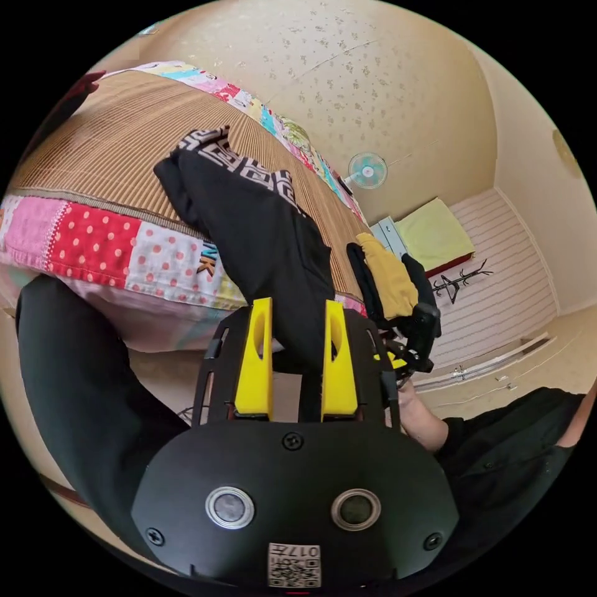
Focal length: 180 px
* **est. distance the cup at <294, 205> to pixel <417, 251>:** No cup visible.
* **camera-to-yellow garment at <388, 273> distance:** 66 cm.
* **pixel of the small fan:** <367, 171>
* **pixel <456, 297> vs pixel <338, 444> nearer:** Pixel <338, 444>.
